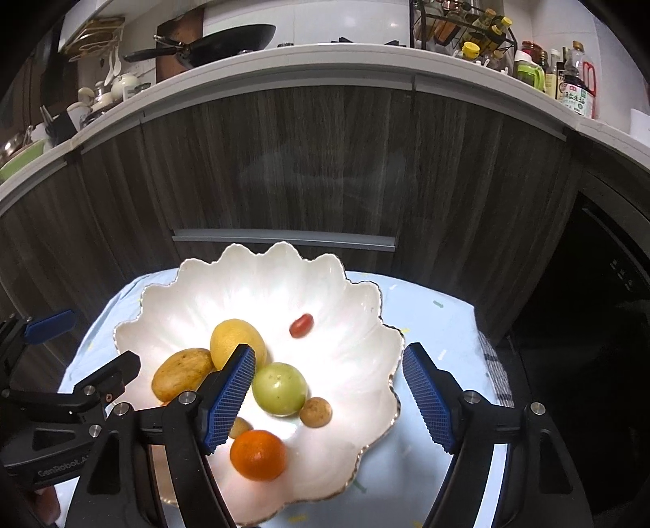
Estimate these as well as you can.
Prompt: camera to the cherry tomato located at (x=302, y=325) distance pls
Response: 27.1 cm

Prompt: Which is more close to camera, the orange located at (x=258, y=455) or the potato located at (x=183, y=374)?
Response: the orange

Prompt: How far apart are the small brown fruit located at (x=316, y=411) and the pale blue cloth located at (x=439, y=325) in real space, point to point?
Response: 17.6 cm

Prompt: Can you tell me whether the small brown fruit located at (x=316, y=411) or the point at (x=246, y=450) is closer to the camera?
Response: the point at (x=246, y=450)

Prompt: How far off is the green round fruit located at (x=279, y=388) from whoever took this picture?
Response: 18.6 cm

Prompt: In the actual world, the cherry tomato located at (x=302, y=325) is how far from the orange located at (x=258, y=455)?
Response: 15.0 cm

